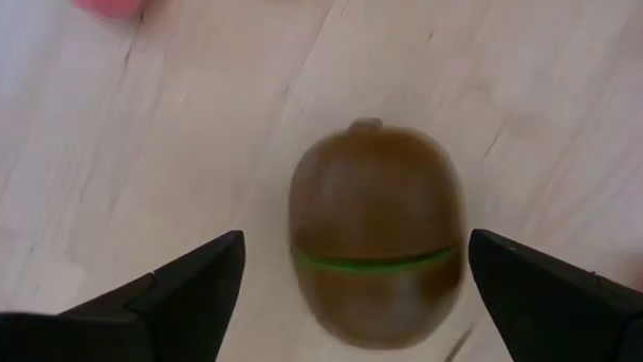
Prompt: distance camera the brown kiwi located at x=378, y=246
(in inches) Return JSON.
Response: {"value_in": 3.5}

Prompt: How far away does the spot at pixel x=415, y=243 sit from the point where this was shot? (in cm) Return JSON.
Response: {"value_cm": 8.8}

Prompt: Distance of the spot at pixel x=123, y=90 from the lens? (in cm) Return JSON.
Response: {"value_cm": 13.1}

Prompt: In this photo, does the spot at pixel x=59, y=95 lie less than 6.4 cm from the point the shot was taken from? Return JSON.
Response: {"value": false}

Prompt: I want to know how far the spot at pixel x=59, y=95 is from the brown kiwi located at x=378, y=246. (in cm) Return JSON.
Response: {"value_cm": 13.6}

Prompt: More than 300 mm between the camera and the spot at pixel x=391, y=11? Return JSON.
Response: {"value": false}

